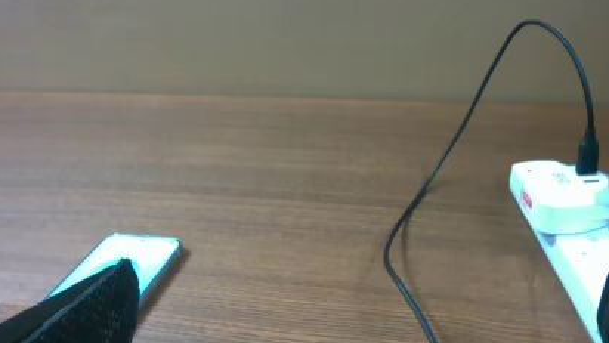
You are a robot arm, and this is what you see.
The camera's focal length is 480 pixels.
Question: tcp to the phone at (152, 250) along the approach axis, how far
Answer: 0.218 m

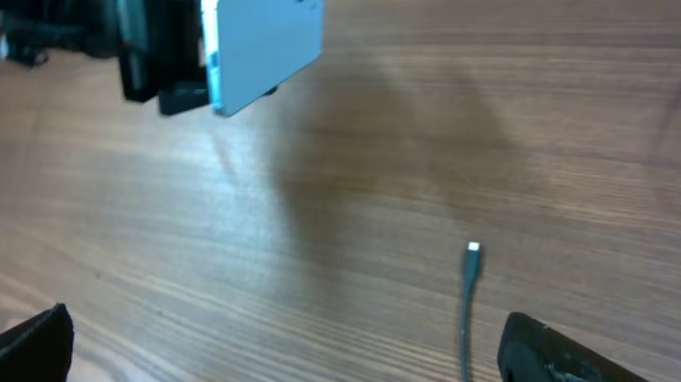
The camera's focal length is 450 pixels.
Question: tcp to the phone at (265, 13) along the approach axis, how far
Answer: 0.209 m

